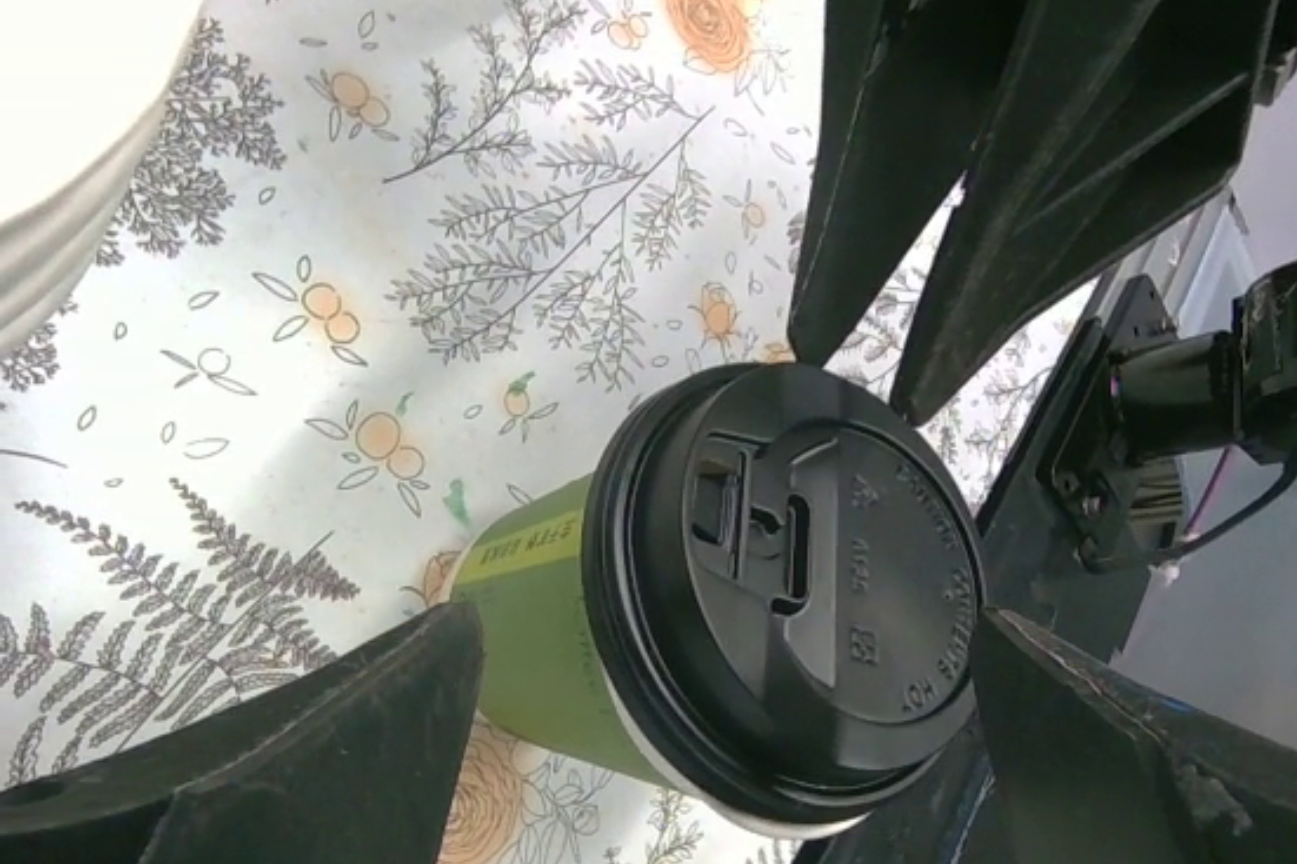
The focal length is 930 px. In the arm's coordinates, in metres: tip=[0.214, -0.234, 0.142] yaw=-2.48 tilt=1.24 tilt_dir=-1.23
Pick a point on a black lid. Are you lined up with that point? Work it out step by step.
Black lid: at (782, 561)
Where the gripper would land if lowered vertically: (726, 628)
Offset right in the image ≈ 0.013 m
Offset up in the image ≈ 0.013 m
Image right, in the arm's axes = (cos(yaw), sin(yaw)) = (cos(-2.48), sin(-2.48)) = (-0.789, -0.614)
Image up, in the arm's axes = (-sin(yaw), cos(yaw)) = (0.614, -0.789)
Move = offset right · image right + offset up · image up = 0.013 · (-0.789, -0.614) + 0.013 · (0.614, -0.789) = (-0.002, -0.018) m
Goal = tip + move = (0.214, -0.234) + (-0.002, -0.018) = (0.212, -0.252) m
Length of the move = √((-0.002)² + (-0.018)²) = 0.018 m
Lined up (within 0.02 m)? 0.018 < 0.02, so yes
